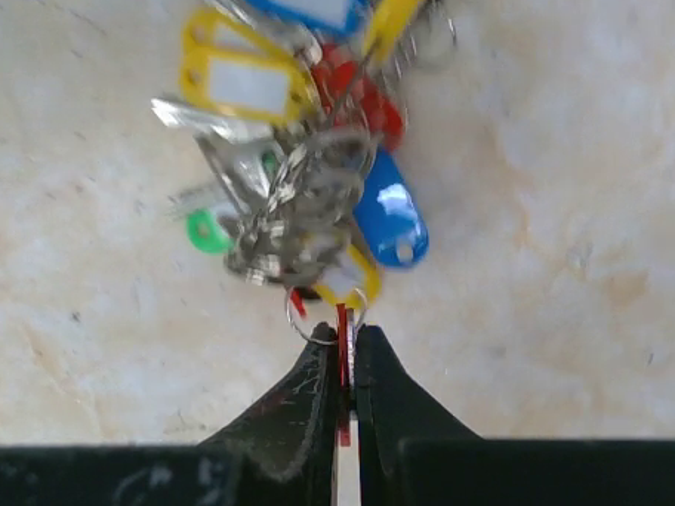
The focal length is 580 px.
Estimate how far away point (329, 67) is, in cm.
20.5
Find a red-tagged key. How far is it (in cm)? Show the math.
Pixel: (335, 71)
Edge pixels: (319, 62), (395, 147)
Apparent size = sqrt((395 - 319)^2 + (147 - 62)^2) = 114 px
Actual size ≈ 4.1 cm
Depth = focal length * actual size / apparent size = 580 * 4.1 / 114 = 20.9 cm
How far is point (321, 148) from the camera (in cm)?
19.4
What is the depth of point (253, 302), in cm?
23.2
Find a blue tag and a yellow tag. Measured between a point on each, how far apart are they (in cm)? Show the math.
Blue tag: pixel (388, 216), depth ≈ 20.5 cm
Yellow tag: pixel (233, 83), depth ≈ 20.6 cm
Offset in the image plane ≈ 7.3 cm
Depth offset = 20.6 - 20.5 = 0.1 cm
Total distance = sqrt(offset in the image plane^2 + depth offset^2) = sqrt(7.3^2 + 0.1^2) = 7.3 cm
